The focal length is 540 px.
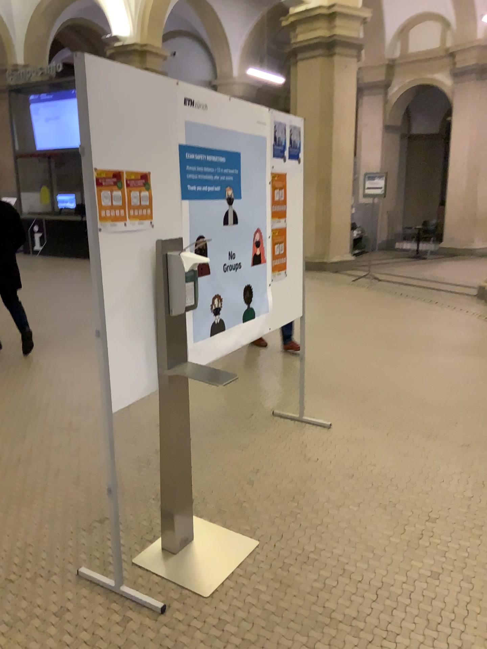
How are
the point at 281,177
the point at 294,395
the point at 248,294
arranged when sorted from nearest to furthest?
the point at 248,294 → the point at 281,177 → the point at 294,395

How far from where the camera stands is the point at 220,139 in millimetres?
2436

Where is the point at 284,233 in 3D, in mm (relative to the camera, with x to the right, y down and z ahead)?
(243, -491, 3145)

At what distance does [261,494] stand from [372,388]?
5.79 ft

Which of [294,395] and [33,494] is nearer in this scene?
[33,494]

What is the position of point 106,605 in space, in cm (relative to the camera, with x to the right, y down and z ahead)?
(-51, 108, 201)

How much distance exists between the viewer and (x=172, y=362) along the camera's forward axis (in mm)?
2145

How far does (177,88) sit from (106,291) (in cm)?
87

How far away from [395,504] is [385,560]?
1.43 ft

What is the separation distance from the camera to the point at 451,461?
3049 millimetres

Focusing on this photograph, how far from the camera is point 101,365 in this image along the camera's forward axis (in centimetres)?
187

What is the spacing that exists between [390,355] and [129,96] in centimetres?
375

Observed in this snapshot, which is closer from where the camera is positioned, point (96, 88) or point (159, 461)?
point (96, 88)

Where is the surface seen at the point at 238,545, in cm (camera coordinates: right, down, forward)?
(-2, 99, 235)

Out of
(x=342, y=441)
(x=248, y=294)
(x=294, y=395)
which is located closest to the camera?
(x=248, y=294)

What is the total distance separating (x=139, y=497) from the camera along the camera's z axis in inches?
107

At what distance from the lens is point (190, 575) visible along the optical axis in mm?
2164

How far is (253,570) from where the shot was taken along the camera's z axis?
7.19ft

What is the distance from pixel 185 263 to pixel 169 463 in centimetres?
85

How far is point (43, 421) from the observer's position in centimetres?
367

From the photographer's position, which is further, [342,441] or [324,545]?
[342,441]

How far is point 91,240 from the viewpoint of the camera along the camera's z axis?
1.79 m

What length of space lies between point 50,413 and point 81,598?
1930mm
